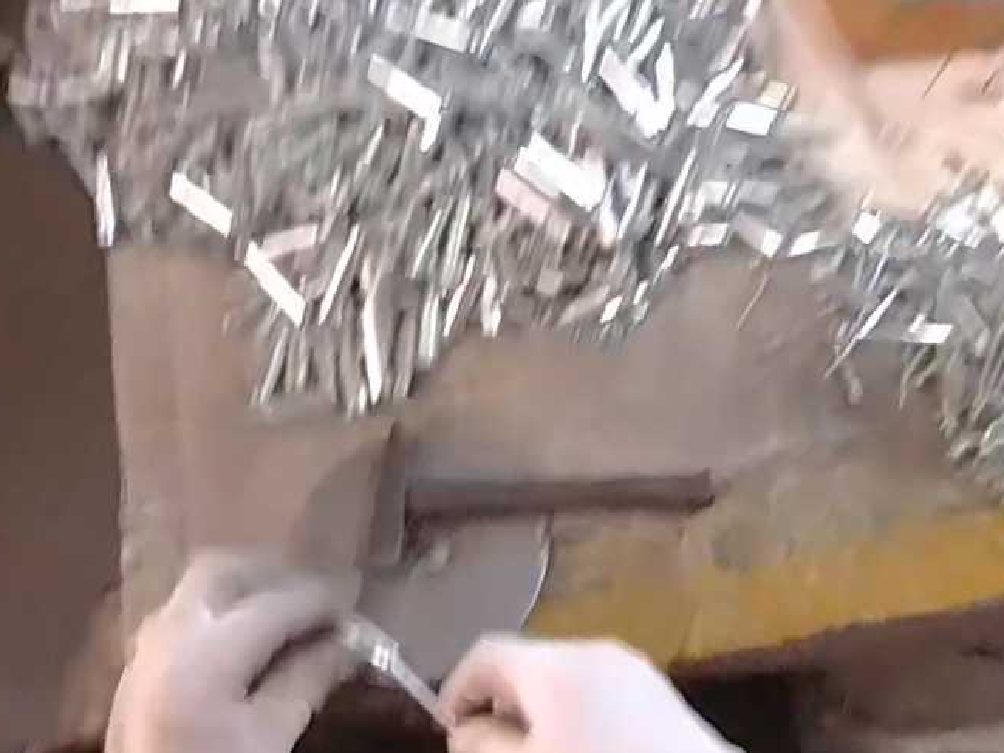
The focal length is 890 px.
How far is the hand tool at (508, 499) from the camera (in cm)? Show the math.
Opposite edges: (383, 455), (714, 503)
Real span across the line of sight: about 17.3 cm
Apparent span = sqrt((714 - 383)^2 + (503 - 455)^2) = 334 px
Depth = focal length * real span / apparent span = 890 * 17.3 / 334 = 46.1 cm
